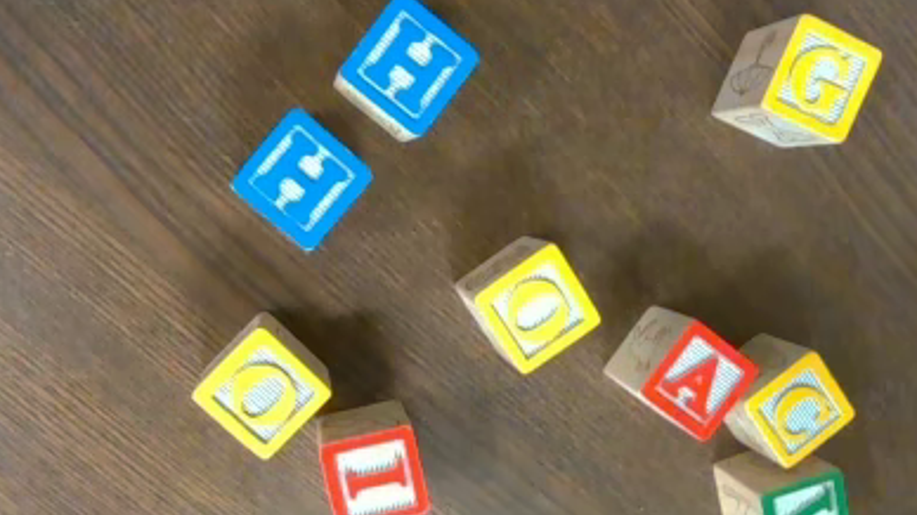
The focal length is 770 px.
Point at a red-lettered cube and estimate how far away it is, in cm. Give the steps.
Location: (674, 364)
Endpoints: (631, 333), (731, 405)
Apparent span = √((731 − 631)² + (405 − 333)²) = 123 px
Actual span ≈ 4.0 cm
Distance = focal length × actual span / apparent span = 770 × 4.0 / 123 = 25.0 cm
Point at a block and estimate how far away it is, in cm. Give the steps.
Location: (265, 388)
Endpoints: (225, 349), (301, 425)
Apparent span = √((301 − 225)² + (425 − 349)²) = 107 px
Actual span ≈ 3.3 cm
Distance = focal length × actual span / apparent span = 770 × 3.3 / 107 = 23.7 cm
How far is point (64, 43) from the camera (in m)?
0.235
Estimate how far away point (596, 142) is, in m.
0.260
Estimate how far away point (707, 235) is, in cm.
26.9
